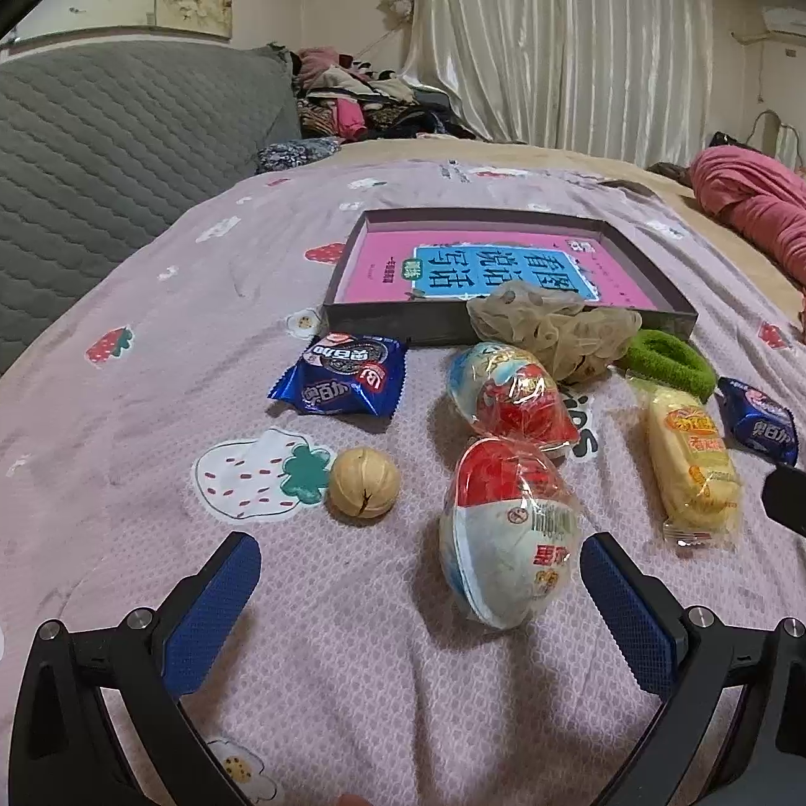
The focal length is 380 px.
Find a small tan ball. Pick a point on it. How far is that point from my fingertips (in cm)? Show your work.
Where the fingertips would meet: at (423, 524), depth ≈ 13.1 cm
Small tan ball: at (366, 480), depth ≈ 16.6 cm
Ahead = object depth - fingertip depth = 16.6 - 13.1 = 3.5 cm
Right of the fingertips ≈ -2.5 cm
Down from the fingertips ≈ -1.1 cm
Total distance = √(ahead² + right² + down²) = √(3.5² + (-2.5)² + (-1.1)²) = 4.4 cm
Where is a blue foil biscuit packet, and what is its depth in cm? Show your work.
Pixel: (345, 373)
Opposite edges: (286, 371), (403, 378)
Apparent size = √((403 - 286)² + (378 - 371)²) = 117 px
Actual size ≈ 7.1 cm
Depth = focal length × actual size / apparent size = 380 × 7.1 / 117 = 23.1 cm
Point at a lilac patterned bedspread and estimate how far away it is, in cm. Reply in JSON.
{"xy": [307, 692], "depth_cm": 11.0}
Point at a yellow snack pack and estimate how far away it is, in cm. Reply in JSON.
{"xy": [693, 465], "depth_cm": 14.5}
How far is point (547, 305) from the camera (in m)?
0.197
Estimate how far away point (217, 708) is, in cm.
10.1
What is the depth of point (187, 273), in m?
0.366
